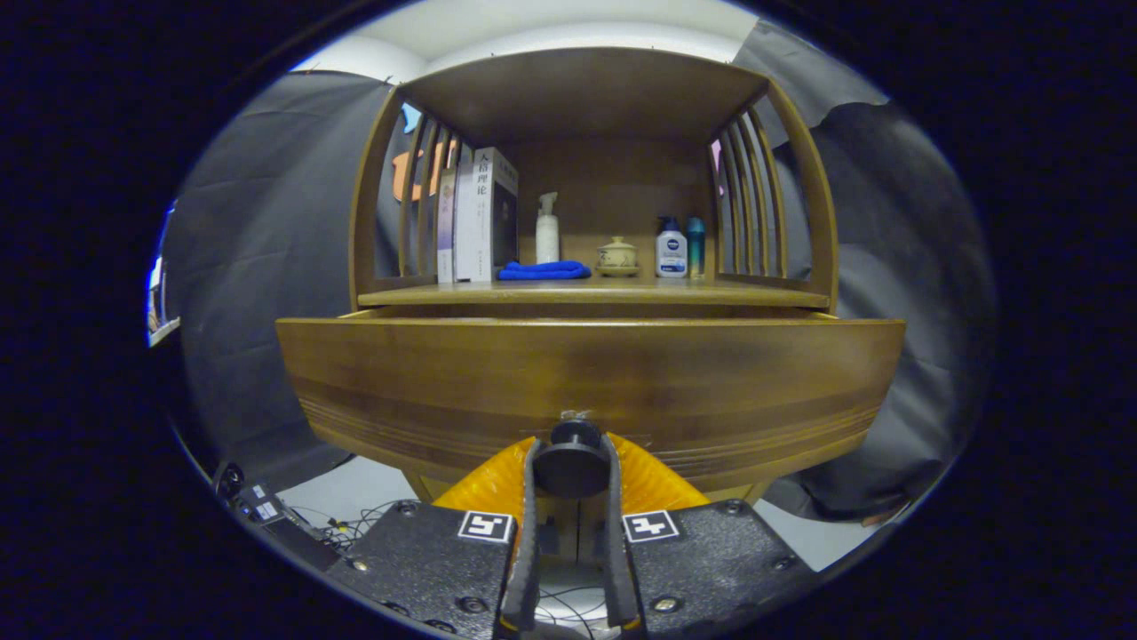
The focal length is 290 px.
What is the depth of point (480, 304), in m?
0.26
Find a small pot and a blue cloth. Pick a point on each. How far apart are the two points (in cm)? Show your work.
Small pot: at (617, 252), depth ≈ 48.2 cm
Blue cloth: at (566, 269), depth ≈ 43.3 cm
Offset across the image ≈ 10.0 cm
Depth offset = 48.2 - 43.3 = 4.9 cm
Distance = sqrt(offset across the image^2 + depth offset^2) = sqrt(10.0^2 + 4.9^2) = 11.1 cm
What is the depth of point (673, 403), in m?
0.14
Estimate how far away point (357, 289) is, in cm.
25.8
